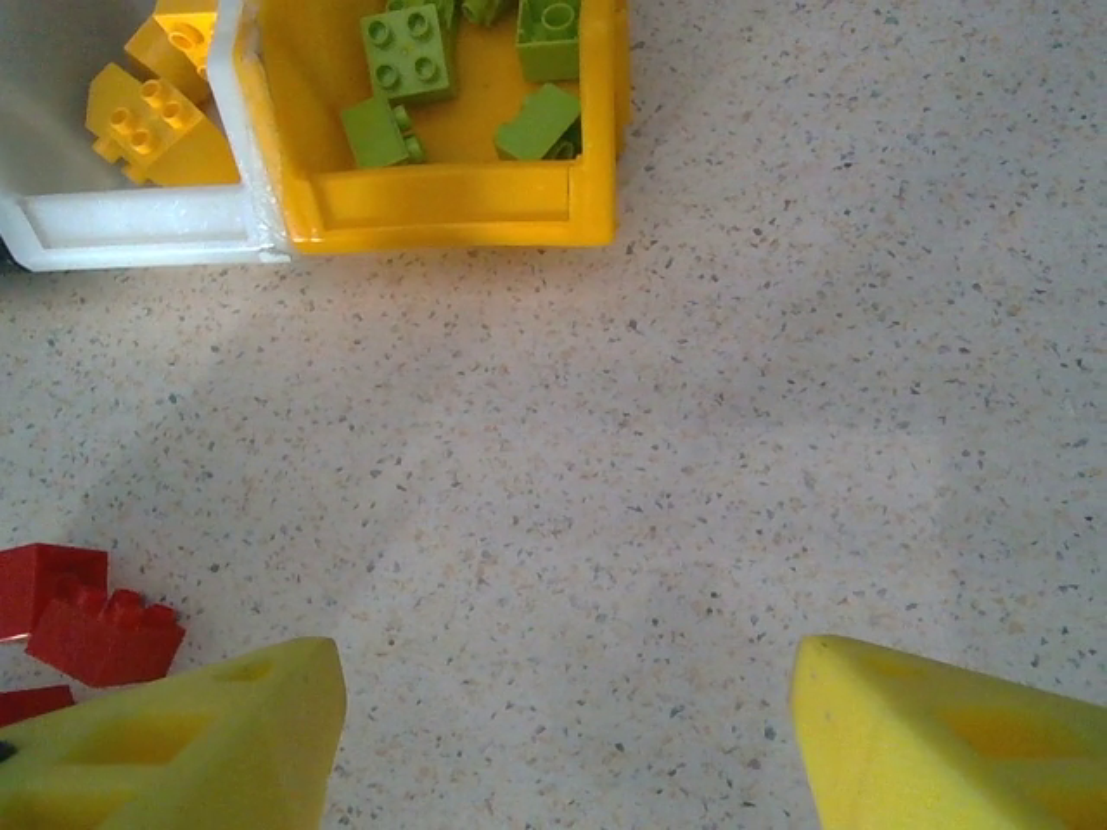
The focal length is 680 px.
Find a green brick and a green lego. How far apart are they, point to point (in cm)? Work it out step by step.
Green brick: pixel (409, 52), depth: about 26.9 cm
Green lego: pixel (377, 128), depth: about 25.1 cm
Offset across the image: about 3.9 cm
Depth offset = 26.9 - 25.1 = 1.8 cm
Total distance = sqrt(offset across the image^2 + depth offset^2) = sqrt(3.9^2 + 1.8^2) = 4.3 cm
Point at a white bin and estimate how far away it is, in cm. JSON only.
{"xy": [71, 211], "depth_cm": 25.6}
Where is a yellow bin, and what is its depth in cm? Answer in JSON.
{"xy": [301, 68], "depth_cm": 23.6}
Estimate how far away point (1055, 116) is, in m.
0.25
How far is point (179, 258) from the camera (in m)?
0.26
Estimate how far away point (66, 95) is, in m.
0.28
